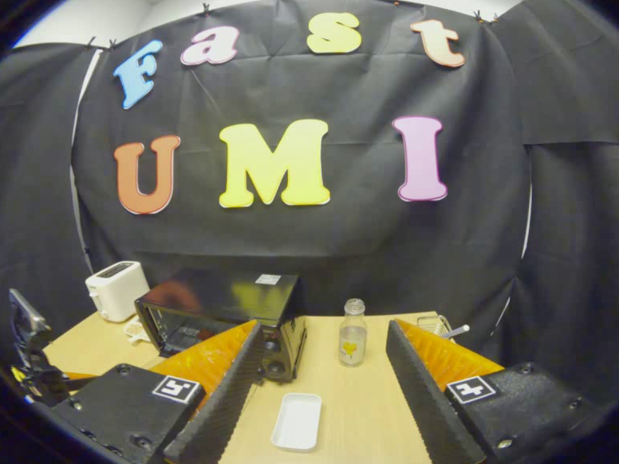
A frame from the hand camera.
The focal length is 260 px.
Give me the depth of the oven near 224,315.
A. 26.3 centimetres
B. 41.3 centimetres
B.

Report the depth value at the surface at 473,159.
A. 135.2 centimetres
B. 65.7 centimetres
B.

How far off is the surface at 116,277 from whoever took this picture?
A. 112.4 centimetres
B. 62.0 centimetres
B.

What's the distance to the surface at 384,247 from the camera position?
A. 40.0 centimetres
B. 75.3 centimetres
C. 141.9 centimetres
B.

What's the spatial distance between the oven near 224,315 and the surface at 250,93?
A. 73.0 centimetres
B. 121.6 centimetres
A.

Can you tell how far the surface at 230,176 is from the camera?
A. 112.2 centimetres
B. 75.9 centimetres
B.

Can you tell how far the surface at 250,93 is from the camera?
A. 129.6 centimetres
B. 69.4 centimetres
B.

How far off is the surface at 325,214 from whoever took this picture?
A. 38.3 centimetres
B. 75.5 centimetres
B.

